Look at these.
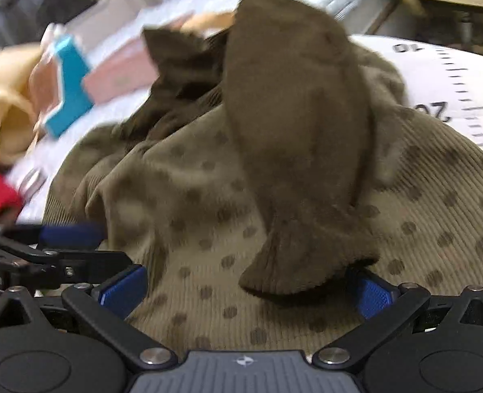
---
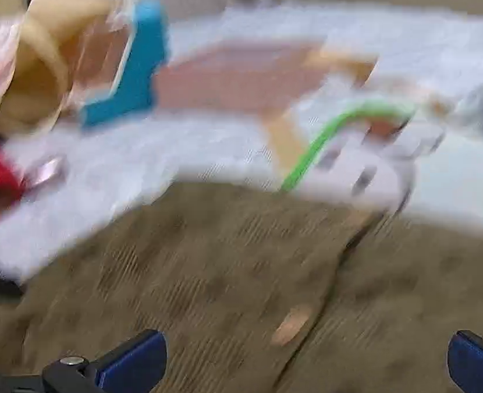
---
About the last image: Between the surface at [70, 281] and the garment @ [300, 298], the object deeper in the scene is the surface at [70, 281].
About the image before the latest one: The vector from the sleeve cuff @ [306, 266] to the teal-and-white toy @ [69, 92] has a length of 631 millimeters.
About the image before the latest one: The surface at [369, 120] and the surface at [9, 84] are 800 millimeters apart.
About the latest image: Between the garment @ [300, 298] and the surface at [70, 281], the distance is 156 millimeters.
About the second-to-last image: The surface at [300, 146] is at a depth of 154 millimeters.
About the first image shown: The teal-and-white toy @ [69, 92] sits 549 millimeters from the camera.
